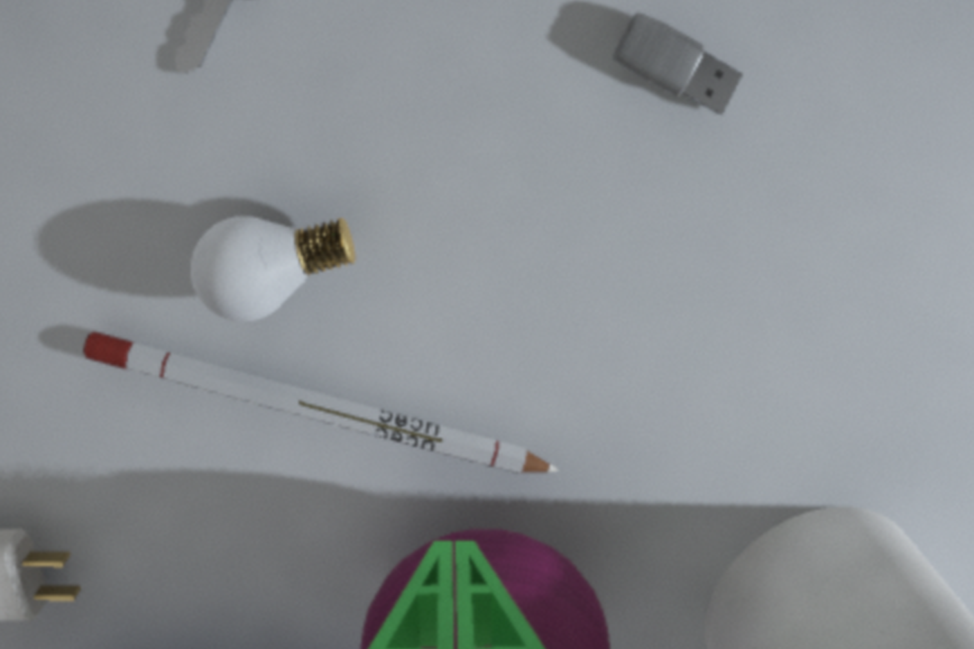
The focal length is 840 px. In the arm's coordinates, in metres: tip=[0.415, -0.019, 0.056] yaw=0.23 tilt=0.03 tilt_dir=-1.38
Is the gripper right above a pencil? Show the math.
Pencil: pixel (310, 405)
Spot straight below the gripper: (451, 374)
Error right in the picture ~ -0.037 m
Error up in the picture ~ -0.006 m
Picture right, in the arm's axes = (cos(yaw), sin(yaw)) = (cos(0.23), sin(0.23)) = (0.974, 0.228)
Picture up, in the arm's axes = (-sin(yaw), cos(yaw)) = (-0.228, 0.974)
Move = error right * picture right + error up * picture up = -0.037 * (0.974, 0.228) + (-0.006) * (-0.228, 0.974) = (-0.035, -0.014) m
New position = tip + move = (0.415, -0.019) + (-0.035, -0.014) = (0.380, -0.033) m
Length of the move = sqrt((-0.035)**2 + (-0.014)**2) = 0.038 m
Lined up (within 0.02 m)? 0.038 >= 0.02, so no
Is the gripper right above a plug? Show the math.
Plug: pixel (676, 64)
Spot straight below the gripper: (451, 374)
Error right in the picture ~ 0.054 m
Error up in the picture ~ 0.082 m
Picture right, in the arm's axes = (cos(yaw), sin(yaw)) = (cos(0.23), sin(0.23)) = (0.974, 0.228)
Picture up, in the arm's axes = (-sin(yaw), cos(yaw)) = (-0.228, 0.974)
Move = error right * picture right + error up * picture up = 0.054 * (0.974, 0.228) + 0.082 * (-0.228, 0.974) = (0.034, 0.092) m
New position = tip + move = (0.415, -0.019) + (0.034, 0.092) = (0.449, 0.073) m
Length of the move = sqrt(0.034**2 + 0.092**2) = 0.098 m
Lined up (within 0.02 m)? 0.098 >= 0.02, so no
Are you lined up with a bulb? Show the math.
Bulb: pixel (263, 263)
Spot straight below the gripper: (451, 374)
Error right in the picture ~ -0.043 m
Error up in the picture ~ 0.037 m
Picture right, in the arm's axes = (cos(yaw), sin(yaw)) = (cos(0.23), sin(0.23)) = (0.974, 0.228)
Picture up, in the arm's axes = (-sin(yaw), cos(yaw)) = (-0.228, 0.974)
Move = error right * picture right + error up * picture up = -0.043 * (0.974, 0.228) + 0.037 * (-0.228, 0.974) = (-0.050, 0.026) m
New position = tip + move = (0.415, -0.019) + (-0.050, 0.026) = (0.365, 0.007) m
Length of the move = sqrt((-0.050)**2 + 0.026**2) = 0.056 m
Lined up (within 0.02 m)? 0.056 >= 0.02, so no
